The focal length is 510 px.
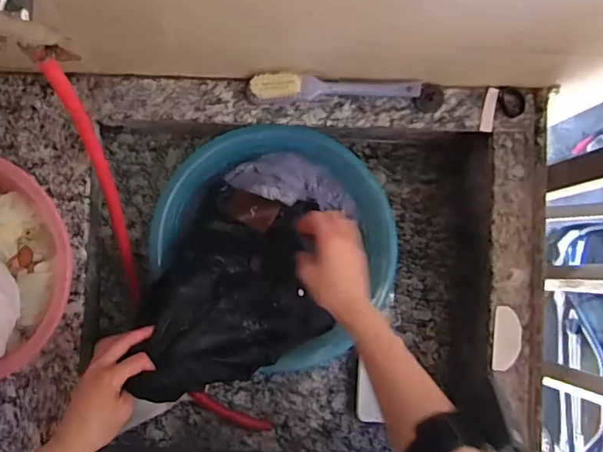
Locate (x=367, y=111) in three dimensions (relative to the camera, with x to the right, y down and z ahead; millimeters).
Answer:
(85, -154, 731)

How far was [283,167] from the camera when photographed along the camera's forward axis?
2.586 feet

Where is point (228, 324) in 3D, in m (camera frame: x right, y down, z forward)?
(-0.094, 0.125, 0.637)

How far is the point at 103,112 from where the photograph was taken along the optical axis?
676 millimetres

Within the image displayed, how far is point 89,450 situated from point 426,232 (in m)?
0.634

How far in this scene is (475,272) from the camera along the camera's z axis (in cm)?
89.0

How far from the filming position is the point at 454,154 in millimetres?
899

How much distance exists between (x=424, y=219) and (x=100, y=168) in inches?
21.08

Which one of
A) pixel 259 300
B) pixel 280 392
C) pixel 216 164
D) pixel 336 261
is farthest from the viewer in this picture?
pixel 280 392

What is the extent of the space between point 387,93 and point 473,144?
8.65 inches

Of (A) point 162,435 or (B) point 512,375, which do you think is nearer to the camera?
(B) point 512,375

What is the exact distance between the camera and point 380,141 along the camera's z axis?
0.895 meters

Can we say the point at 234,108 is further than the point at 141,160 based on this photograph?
No

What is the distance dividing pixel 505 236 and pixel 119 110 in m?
0.548

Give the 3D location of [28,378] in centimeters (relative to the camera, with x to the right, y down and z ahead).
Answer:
(-36.2, 20.2, 62.1)

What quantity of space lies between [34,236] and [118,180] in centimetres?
25.2

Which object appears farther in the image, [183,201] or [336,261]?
[183,201]

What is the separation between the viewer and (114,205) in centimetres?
69.1

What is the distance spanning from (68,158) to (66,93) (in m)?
0.151

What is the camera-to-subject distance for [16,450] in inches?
23.98

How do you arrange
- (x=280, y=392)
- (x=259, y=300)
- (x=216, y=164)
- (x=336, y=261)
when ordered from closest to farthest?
1. (x=336, y=261)
2. (x=259, y=300)
3. (x=216, y=164)
4. (x=280, y=392)

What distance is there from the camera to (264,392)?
0.829 metres

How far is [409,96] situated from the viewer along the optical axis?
0.724 metres
